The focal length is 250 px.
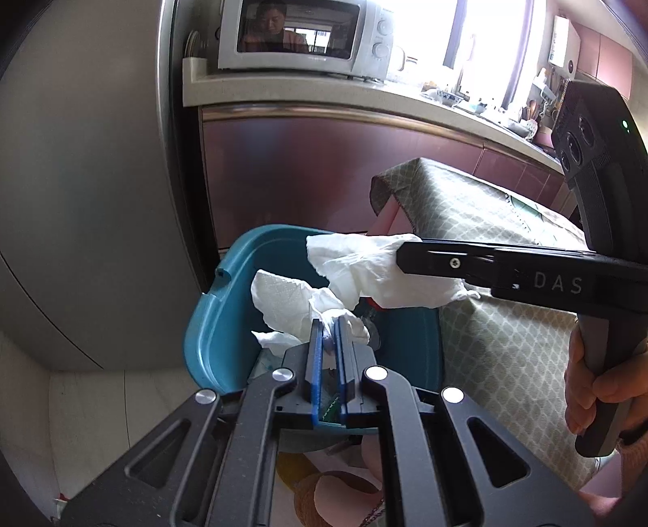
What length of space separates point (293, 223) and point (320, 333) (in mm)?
477

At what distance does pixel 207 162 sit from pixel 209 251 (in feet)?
0.770

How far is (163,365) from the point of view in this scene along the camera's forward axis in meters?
0.640

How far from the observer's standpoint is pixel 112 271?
13.66 inches

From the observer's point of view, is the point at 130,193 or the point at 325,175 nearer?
the point at 130,193

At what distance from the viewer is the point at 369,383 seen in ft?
0.247

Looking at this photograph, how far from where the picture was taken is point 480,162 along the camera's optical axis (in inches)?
23.57

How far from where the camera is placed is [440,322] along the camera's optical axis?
0.183 metres

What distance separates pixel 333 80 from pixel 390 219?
0.293 meters

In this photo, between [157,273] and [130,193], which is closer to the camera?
[130,193]

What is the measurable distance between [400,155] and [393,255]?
17.70 inches

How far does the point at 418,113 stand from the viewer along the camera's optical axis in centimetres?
44.0

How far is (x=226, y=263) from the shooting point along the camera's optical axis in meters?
0.212

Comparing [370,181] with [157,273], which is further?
[370,181]

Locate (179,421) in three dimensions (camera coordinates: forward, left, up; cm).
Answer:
(5.2, 4.3, -4.6)

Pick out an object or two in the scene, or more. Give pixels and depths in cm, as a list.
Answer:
- crumpled white paper towel (283, 304): 13.8 cm
- teal plastic bin (210, 324): 17.6 cm

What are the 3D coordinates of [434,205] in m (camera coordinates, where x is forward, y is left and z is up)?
(0.254, -0.119, 0.063)

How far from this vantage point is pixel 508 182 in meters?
0.710
